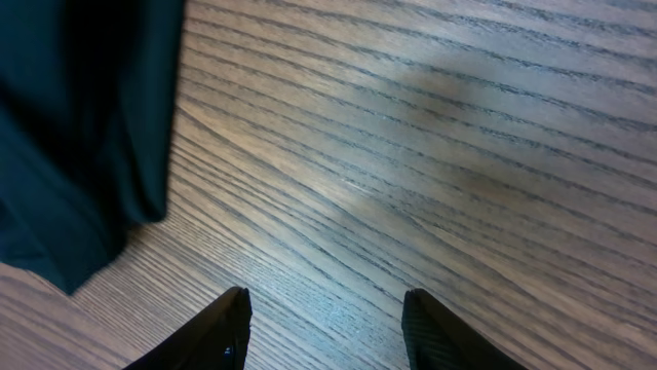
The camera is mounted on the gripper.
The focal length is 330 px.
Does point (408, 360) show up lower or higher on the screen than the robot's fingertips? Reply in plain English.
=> In the photo, point (408, 360) appears lower than the robot's fingertips.
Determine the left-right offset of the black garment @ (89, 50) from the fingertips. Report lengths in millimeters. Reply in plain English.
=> The horizontal offset in the image from the tool tip to the black garment @ (89, 50) is 120 mm to the left.
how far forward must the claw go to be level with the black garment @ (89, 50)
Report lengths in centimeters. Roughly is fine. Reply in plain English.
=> Moving straight along its axis, the tool tip reaches the level of the black garment @ (89, 50) after 11 cm.
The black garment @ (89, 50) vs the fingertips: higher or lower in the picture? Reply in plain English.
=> In the picture, the black garment @ (89, 50) appears higher than the fingertips.
